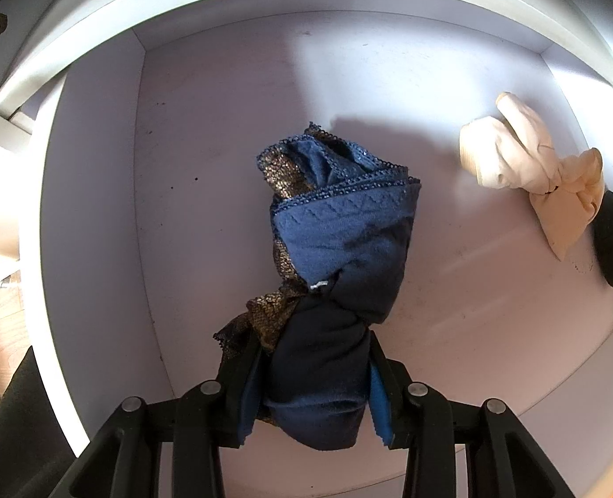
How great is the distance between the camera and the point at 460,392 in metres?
0.134

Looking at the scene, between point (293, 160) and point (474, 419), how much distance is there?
11.0 centimetres

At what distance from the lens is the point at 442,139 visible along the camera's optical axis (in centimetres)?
15.5

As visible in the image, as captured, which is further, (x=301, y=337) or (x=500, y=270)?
(x=500, y=270)

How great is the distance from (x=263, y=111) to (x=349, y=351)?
0.480ft

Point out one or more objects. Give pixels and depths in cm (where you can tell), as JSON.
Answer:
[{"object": "white drawer", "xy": [93, 222]}, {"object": "knotted navy-blue garment", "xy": [340, 231], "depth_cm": 9.1}]

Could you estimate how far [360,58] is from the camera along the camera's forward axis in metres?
0.162

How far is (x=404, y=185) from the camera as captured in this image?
9.1 centimetres

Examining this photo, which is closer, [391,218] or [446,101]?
[391,218]

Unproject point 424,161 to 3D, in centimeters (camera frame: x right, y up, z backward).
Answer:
(7.3, 5.5, -15.2)

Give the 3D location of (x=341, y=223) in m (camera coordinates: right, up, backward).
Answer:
(0.012, 0.009, -0.091)

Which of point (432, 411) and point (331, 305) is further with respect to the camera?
point (331, 305)

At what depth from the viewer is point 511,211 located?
0.149 meters

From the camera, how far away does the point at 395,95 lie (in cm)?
15.8

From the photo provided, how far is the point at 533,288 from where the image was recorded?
14.2 centimetres

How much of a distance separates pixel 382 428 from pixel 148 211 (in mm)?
165

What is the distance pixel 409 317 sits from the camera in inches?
5.55

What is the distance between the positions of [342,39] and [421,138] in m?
0.104
